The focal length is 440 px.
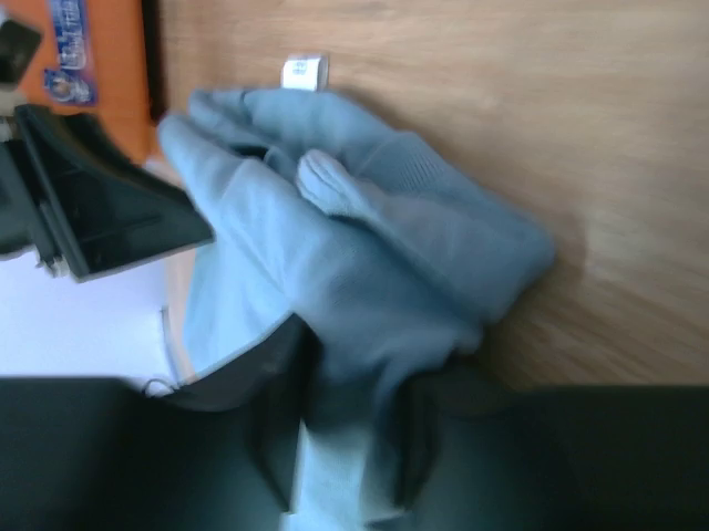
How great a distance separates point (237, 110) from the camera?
0.211m

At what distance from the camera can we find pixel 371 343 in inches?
3.90

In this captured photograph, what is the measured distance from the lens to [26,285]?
705mm

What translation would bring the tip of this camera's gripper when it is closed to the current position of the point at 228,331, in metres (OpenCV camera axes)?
(-0.059, 0.014, 0.062)

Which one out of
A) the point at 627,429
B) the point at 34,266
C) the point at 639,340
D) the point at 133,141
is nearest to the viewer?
the point at 627,429

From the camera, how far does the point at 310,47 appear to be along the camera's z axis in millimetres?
180

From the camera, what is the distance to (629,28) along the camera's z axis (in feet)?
0.251

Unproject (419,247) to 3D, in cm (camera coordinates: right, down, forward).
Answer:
(1.5, -0.4, 10.3)

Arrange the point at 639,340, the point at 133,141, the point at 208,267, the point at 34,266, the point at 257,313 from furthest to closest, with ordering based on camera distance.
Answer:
the point at 34,266 > the point at 133,141 > the point at 208,267 > the point at 257,313 > the point at 639,340

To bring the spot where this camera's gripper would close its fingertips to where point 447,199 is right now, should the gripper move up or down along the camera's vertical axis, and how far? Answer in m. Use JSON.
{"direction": "up", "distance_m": 0.035}

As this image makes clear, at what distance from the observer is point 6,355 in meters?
0.738

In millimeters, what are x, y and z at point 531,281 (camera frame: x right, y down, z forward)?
(40, 4, 98)

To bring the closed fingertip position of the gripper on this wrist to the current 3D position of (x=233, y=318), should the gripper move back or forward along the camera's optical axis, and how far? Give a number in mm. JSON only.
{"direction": "forward", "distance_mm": 55}

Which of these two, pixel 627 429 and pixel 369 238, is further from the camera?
pixel 369 238

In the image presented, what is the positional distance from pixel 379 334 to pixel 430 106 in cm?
6.8

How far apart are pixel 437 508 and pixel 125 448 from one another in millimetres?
50

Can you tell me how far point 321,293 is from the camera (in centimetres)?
10.8

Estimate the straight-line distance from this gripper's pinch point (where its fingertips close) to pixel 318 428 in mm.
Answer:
47

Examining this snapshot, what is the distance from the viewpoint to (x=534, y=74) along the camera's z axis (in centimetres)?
9.4

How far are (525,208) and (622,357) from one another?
0.037 metres

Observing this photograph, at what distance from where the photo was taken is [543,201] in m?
0.096

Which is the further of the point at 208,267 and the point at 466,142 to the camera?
the point at 208,267

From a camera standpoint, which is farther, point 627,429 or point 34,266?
point 34,266

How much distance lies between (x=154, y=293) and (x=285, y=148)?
2.488ft

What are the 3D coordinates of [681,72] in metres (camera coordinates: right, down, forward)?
(0.054, -0.032, 0.071)

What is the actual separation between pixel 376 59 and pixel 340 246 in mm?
71
